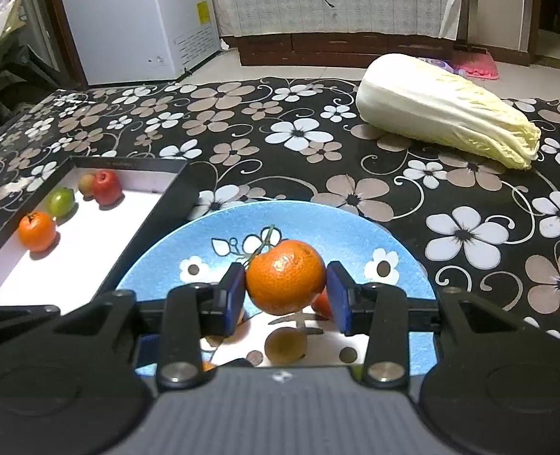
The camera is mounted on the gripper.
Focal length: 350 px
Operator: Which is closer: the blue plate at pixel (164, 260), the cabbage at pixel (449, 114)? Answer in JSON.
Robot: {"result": "blue plate"}
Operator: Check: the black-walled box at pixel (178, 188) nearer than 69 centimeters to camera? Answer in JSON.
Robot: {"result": true}
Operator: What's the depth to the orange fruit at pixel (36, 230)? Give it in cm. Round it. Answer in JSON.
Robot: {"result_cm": 29}
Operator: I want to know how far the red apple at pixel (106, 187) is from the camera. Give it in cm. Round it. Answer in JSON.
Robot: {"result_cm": 33}
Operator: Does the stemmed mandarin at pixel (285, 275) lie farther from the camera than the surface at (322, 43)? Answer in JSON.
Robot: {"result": false}
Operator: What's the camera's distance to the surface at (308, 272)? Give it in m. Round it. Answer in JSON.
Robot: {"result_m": 0.14}
